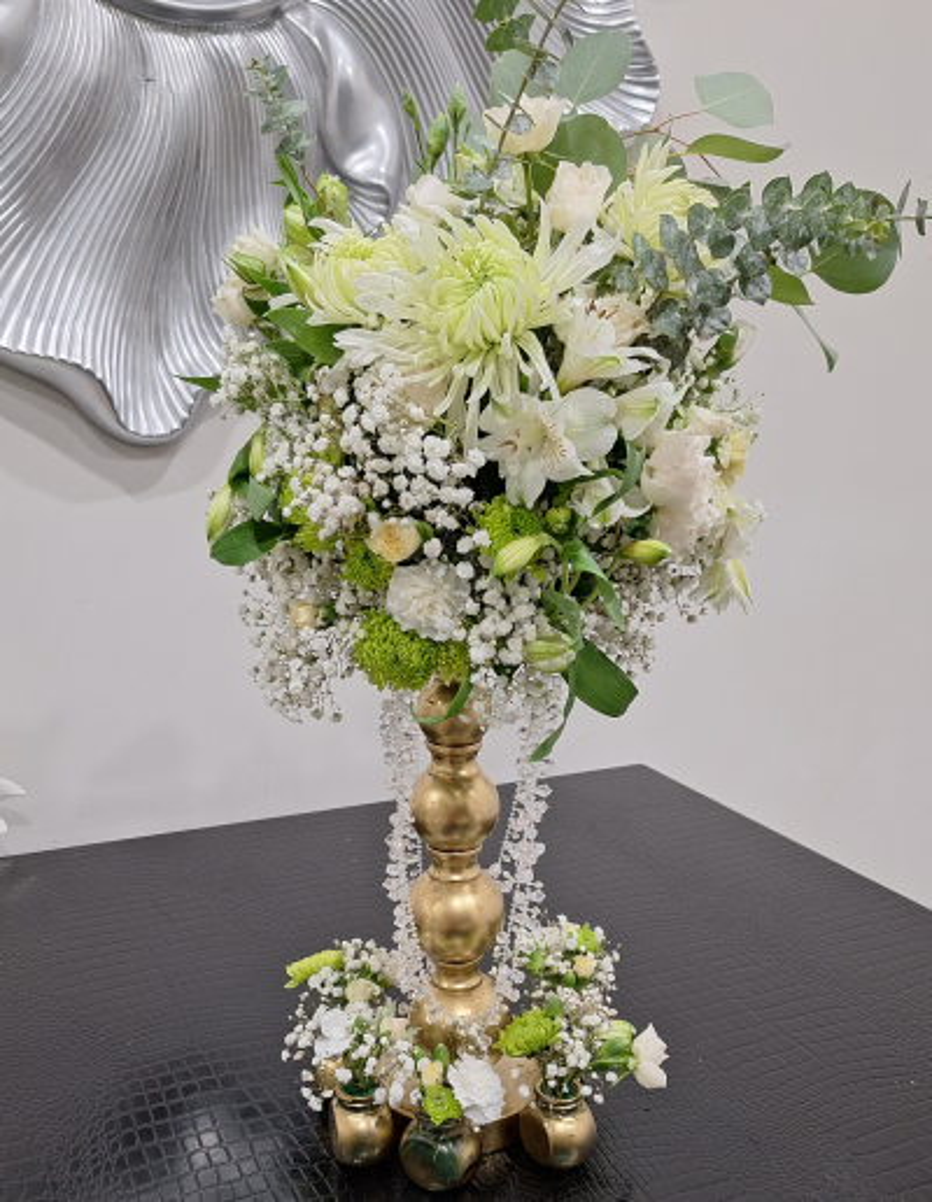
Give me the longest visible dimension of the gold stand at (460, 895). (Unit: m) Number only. 0.276
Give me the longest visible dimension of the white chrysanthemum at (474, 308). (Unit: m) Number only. 0.146
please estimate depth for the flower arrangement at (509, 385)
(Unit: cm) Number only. 86.8
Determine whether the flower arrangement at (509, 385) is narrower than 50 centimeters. yes
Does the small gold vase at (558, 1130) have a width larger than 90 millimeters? no
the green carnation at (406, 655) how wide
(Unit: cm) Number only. 5.9
